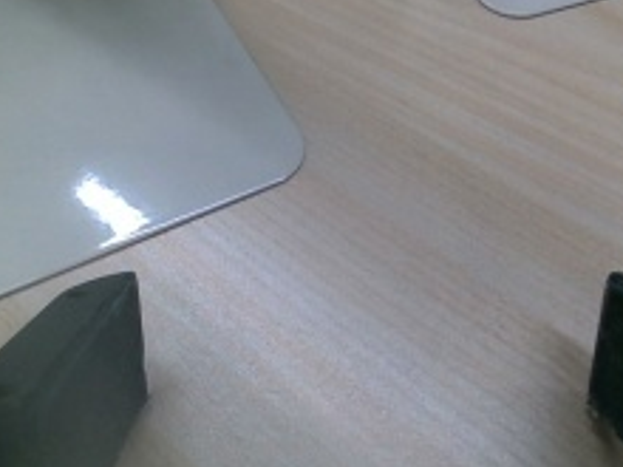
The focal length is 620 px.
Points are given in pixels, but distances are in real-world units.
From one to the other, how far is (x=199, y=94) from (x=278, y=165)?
27 millimetres

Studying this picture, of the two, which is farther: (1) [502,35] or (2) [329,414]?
(1) [502,35]

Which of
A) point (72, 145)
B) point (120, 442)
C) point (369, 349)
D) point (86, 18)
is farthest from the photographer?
point (86, 18)

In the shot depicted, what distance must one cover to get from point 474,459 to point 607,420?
2.1 cm

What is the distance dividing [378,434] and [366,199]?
1.85 inches

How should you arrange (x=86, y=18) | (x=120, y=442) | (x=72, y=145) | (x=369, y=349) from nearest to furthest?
(x=120, y=442)
(x=369, y=349)
(x=72, y=145)
(x=86, y=18)

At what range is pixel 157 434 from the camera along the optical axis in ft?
0.325

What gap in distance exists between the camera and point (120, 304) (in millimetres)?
79

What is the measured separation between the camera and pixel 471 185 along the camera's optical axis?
12.6 cm

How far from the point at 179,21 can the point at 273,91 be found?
1.33 inches

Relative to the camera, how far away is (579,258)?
11.6 cm

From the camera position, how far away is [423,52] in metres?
0.147

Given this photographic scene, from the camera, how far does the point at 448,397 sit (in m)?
0.102

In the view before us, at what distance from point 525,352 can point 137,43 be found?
112 mm

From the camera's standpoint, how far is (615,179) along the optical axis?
0.126 meters

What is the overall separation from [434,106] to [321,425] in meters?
0.075

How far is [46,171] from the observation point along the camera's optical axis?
12.9cm

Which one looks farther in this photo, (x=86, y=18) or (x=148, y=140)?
(x=86, y=18)

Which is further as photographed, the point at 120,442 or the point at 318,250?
the point at 318,250

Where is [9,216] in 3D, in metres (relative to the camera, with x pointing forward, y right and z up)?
(0.123, -0.060, 0.003)

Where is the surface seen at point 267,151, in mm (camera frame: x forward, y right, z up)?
(131, -9, 17)

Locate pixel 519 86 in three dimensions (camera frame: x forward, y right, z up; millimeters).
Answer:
(141, 47, 33)

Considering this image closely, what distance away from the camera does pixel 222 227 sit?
121 millimetres
